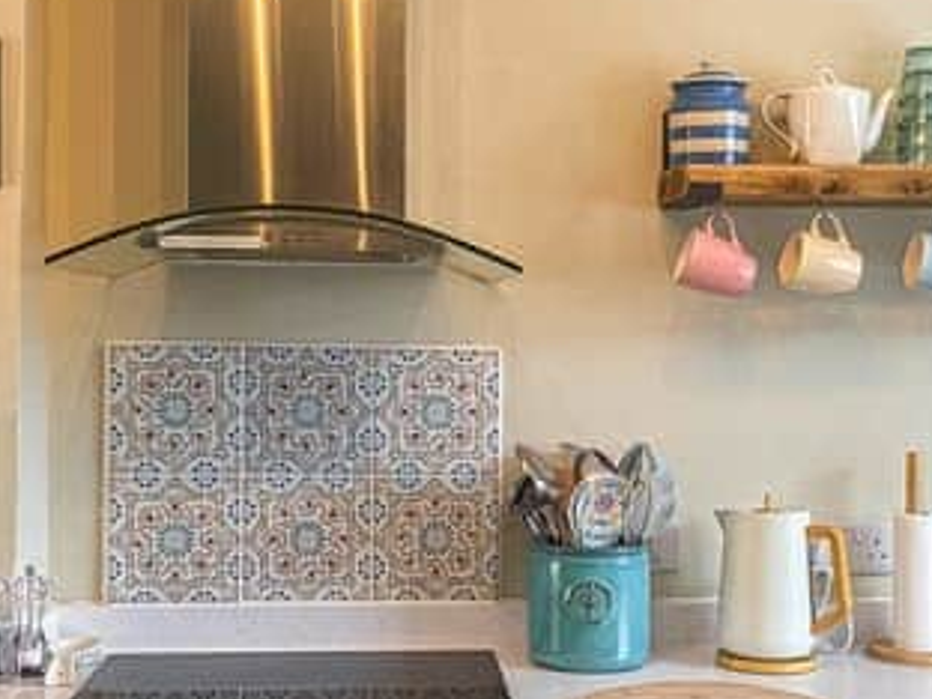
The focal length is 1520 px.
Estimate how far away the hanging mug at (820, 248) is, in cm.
238.9
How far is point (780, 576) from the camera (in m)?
2.277
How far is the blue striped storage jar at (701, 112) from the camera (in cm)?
234.6
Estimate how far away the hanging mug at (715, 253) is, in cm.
240.0
